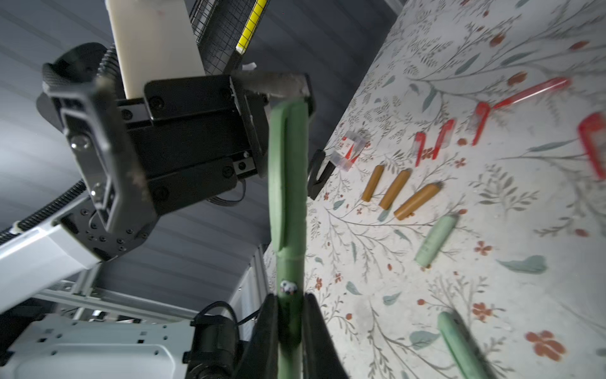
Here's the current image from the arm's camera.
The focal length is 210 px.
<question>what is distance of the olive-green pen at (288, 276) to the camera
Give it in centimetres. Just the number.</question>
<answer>7.5</answer>
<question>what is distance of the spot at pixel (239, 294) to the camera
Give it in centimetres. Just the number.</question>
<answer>63.5</answer>
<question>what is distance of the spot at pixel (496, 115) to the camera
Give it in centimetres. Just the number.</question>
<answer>22.6</answer>
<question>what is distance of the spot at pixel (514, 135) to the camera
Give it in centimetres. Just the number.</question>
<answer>20.6</answer>
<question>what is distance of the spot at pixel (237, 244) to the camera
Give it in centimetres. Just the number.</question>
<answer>64.4</answer>
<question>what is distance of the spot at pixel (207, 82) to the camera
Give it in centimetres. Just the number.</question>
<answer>12.9</answer>
